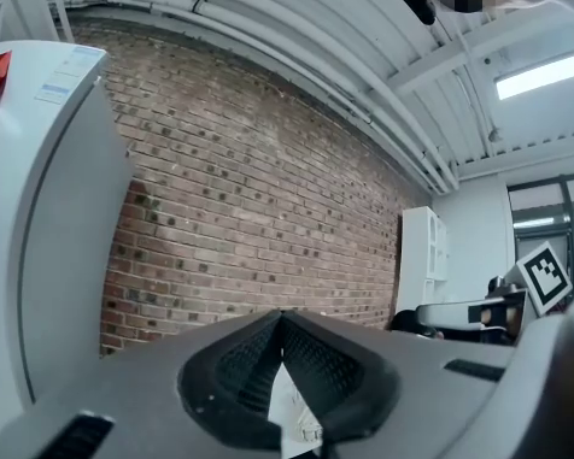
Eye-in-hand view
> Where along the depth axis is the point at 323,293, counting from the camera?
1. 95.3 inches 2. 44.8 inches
2. 44.8 inches
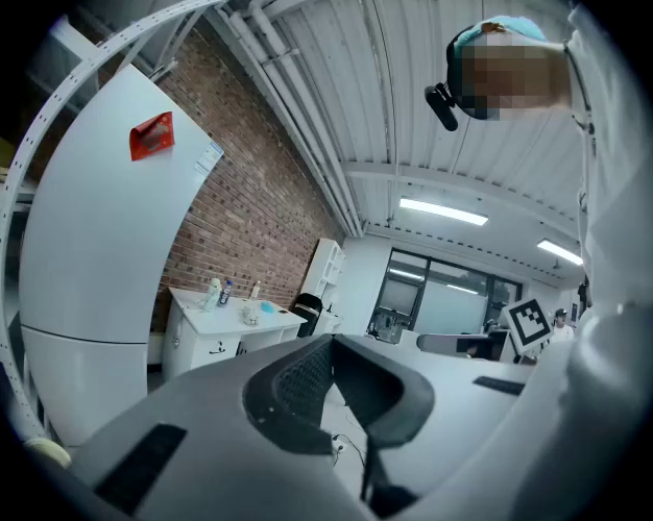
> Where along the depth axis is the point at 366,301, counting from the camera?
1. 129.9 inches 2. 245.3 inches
1. 129.9 inches
